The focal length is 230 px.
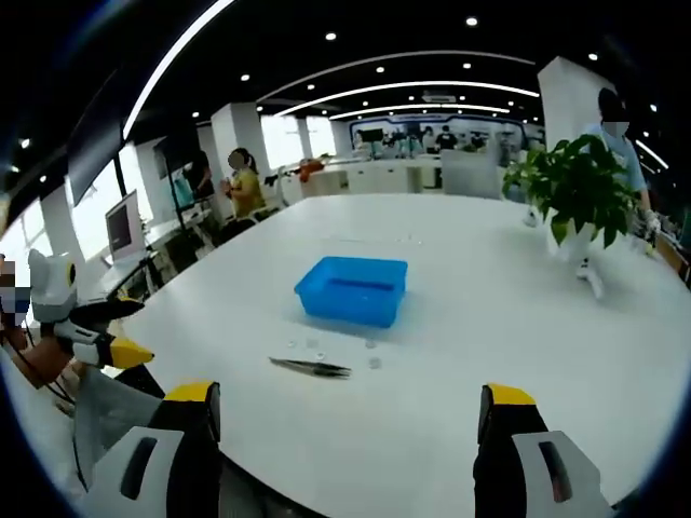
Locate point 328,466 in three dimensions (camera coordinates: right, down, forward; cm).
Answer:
(-2.0, 19.3, 17.1)

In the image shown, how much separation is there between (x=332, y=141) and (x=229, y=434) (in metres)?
6.541

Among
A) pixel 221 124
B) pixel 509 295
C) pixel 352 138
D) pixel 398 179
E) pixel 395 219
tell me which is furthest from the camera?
pixel 352 138

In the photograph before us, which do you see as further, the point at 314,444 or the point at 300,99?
the point at 300,99

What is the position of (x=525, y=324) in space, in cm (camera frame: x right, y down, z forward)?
(28.1, 7.6, 27.7)

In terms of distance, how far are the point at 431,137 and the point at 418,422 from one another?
5.794m

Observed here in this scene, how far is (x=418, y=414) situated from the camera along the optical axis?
0.688 feet

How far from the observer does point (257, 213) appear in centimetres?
197.7

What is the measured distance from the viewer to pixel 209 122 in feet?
10.943

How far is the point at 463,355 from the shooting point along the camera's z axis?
0.864ft

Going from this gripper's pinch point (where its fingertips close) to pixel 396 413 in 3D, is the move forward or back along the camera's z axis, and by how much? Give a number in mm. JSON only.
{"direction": "forward", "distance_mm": 91}

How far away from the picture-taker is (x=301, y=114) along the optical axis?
4.958 metres

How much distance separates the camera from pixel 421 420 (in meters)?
0.203

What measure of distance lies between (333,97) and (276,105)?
1294mm

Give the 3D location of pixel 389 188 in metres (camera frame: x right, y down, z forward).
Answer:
(0.495, -1.062, 2.584)

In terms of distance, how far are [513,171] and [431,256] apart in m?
0.359

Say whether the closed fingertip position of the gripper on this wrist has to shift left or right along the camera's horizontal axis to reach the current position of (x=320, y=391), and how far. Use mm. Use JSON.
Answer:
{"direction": "left", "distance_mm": 39}

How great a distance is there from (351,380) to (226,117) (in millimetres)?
4560

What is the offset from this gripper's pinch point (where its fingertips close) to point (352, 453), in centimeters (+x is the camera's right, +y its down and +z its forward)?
(0.0, 12.0, 5.6)

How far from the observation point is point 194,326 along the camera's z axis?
0.395m

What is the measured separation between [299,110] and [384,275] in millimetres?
6295

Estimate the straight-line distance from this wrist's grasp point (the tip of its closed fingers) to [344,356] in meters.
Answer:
0.181

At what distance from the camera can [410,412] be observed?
0.213 meters

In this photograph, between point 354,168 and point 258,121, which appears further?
point 258,121

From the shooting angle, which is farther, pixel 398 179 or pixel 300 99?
pixel 300 99

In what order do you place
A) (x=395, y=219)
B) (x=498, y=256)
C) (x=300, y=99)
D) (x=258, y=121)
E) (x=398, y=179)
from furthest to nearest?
1. (x=300, y=99)
2. (x=258, y=121)
3. (x=398, y=179)
4. (x=395, y=219)
5. (x=498, y=256)

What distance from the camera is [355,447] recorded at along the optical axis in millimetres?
189
